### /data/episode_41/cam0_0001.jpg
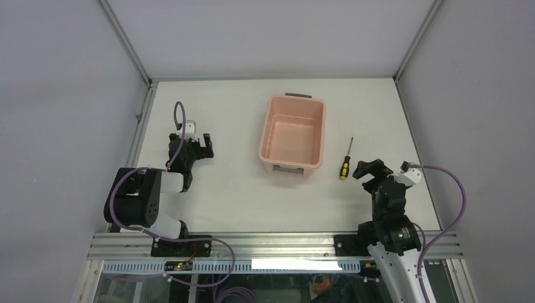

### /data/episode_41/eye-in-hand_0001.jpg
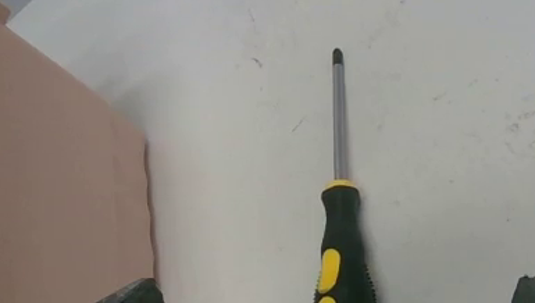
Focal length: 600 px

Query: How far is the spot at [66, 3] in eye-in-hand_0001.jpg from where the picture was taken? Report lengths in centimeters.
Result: Its depth is about 59.9 cm.
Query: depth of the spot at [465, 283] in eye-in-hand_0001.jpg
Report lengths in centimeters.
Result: Estimated at 26.3 cm.
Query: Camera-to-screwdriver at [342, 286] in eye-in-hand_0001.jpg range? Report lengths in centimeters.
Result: I'd say 27.1 cm.
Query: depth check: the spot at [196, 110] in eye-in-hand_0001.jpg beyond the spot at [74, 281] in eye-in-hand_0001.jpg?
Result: yes
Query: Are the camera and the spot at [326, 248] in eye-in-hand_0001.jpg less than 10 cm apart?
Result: no
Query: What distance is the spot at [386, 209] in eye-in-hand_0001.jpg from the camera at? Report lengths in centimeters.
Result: 30.4 cm or so.
